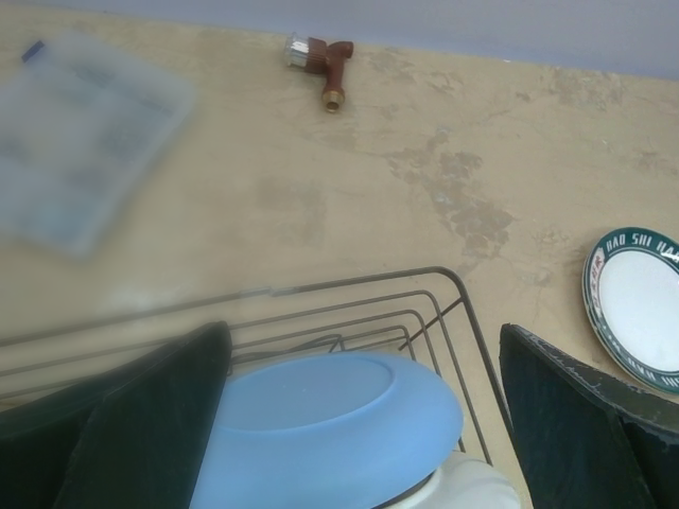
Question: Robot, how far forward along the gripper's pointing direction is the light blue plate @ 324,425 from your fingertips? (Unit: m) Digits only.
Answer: 0.014

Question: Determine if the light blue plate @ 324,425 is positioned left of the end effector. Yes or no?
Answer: Yes.

